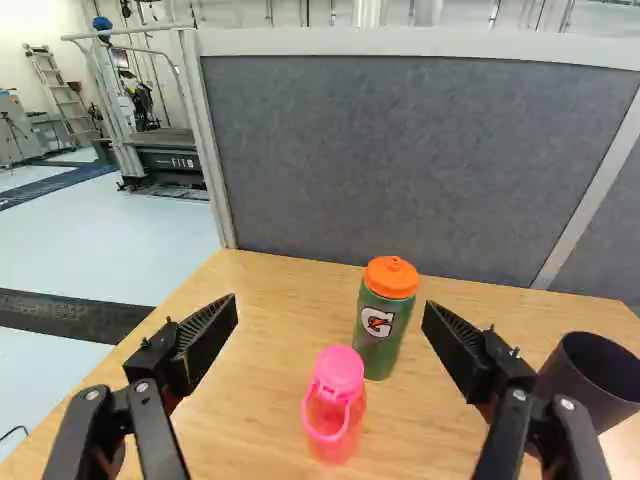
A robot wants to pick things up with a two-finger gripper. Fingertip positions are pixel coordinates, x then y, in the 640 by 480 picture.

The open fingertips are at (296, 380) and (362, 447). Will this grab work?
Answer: Yes

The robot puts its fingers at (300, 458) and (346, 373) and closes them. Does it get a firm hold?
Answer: No

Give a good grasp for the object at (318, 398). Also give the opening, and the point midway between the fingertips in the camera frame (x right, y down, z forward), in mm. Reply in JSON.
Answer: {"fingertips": [[294, 390], [373, 400]], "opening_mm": 80, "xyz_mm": [5, 146, 236]}

